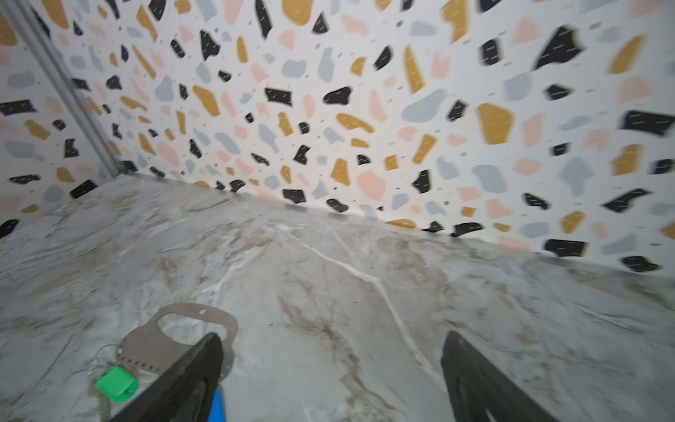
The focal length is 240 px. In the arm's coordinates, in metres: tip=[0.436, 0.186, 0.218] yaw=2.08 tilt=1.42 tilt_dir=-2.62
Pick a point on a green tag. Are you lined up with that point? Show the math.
Green tag: pixel (118, 384)
Where the gripper would land if lowered vertically: below the image
Error right in the image ≈ -0.240 m
Error up in the image ≈ 0.061 m
Image right, in the arm's axes = (cos(yaw), sin(yaw)) = (cos(2.08), sin(2.08)) = (-0.487, 0.873)
Image up, in the arm's axes = (-sin(yaw), cos(yaw)) = (-0.873, -0.487)
Move = error right × image right + error up × image up = -0.240 × (-0.487, 0.873) + 0.061 × (-0.873, -0.487) = (0.064, -0.239) m
New position = tip + move = (0.436, 0.186) + (0.064, -0.239) = (0.500, -0.053) m
Length of the move = √(0.064² + (-0.239)²) = 0.247 m
Lined up (within 0.02 m)? 0.247 ≥ 0.02, so no
